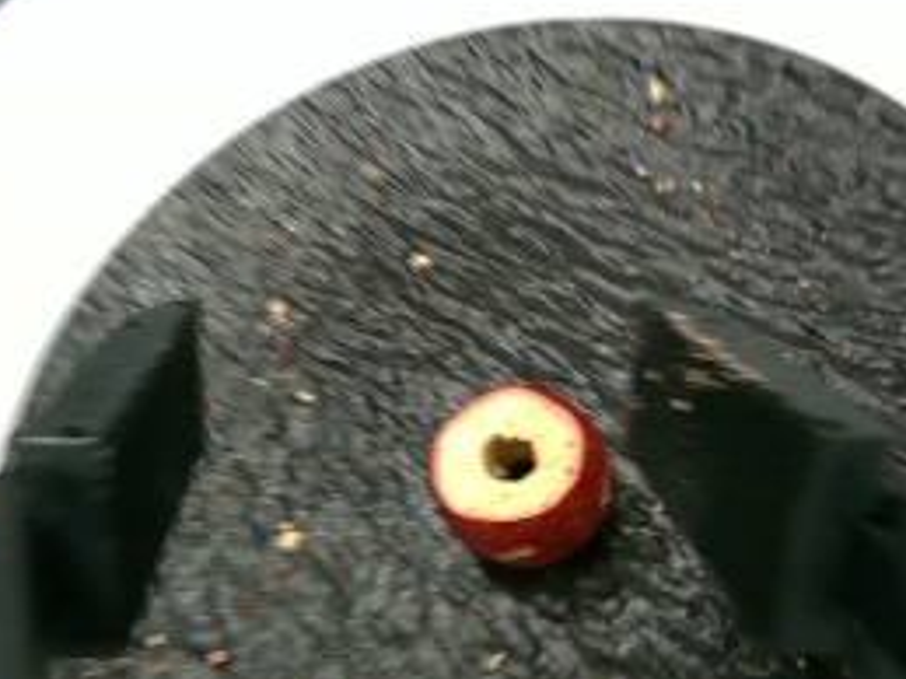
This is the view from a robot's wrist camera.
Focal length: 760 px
> For moving the round black plate at (788, 208) to the red fruit at (519, 467), state the direction in the image: up or down.
A. up
B. down
B. down
> Is the red fruit at (519, 467) narrow enough to fit between fingers that open to 3 inches?
A. Yes
B. No
A. Yes
> In which direction, left or right, would the round black plate at (788, 208) need to slide to be horizontally centred in this wrist-camera image?
A. right
B. left
B. left
> Which direction, right or left, gets the round black plate at (788, 208) over to the red fruit at (519, 467)?
A. left
B. right
A. left
